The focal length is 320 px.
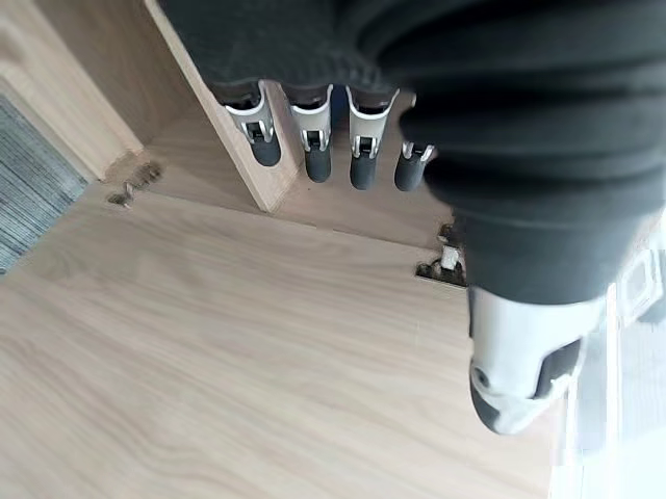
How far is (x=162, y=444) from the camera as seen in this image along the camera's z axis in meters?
0.352

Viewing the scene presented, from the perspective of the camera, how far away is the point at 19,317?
0.496 m

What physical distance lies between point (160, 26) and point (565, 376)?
38.9 cm

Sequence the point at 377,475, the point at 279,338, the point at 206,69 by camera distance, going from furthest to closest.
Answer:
the point at 279,338 > the point at 377,475 > the point at 206,69

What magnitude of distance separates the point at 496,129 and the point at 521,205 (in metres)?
0.013

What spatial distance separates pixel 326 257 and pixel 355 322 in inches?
3.72

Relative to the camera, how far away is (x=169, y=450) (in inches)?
13.68

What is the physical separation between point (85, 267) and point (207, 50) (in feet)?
1.843

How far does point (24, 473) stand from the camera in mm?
379

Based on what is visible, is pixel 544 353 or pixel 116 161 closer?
pixel 544 353

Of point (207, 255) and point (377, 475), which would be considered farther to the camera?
point (207, 255)

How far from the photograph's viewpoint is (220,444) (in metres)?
0.337

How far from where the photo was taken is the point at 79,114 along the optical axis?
0.546 meters

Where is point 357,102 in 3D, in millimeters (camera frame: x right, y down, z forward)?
(7, -69, 136)

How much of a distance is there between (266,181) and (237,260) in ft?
0.373

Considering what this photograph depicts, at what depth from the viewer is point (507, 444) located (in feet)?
0.908

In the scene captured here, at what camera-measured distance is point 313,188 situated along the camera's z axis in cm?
47.5

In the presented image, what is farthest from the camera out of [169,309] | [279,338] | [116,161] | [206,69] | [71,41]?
[116,161]

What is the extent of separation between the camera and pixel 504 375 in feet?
0.246

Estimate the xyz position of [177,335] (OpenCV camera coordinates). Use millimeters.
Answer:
(-205, 84, 409)

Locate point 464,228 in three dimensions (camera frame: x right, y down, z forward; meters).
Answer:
(0.025, -0.008, 0.066)

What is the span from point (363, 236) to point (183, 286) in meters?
0.252
